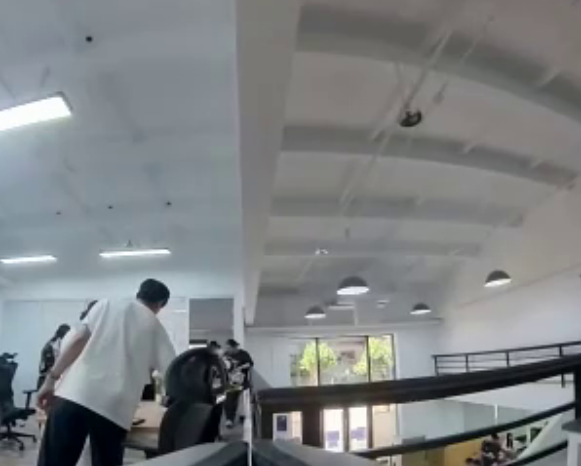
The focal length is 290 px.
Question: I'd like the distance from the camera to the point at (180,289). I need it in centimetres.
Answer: 542.3cm

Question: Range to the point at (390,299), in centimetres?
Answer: 692.2cm

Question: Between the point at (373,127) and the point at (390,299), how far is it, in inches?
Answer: 176.6in

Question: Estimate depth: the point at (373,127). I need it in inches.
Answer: 148.7in

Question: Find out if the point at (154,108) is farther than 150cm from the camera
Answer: yes

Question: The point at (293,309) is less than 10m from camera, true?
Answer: yes

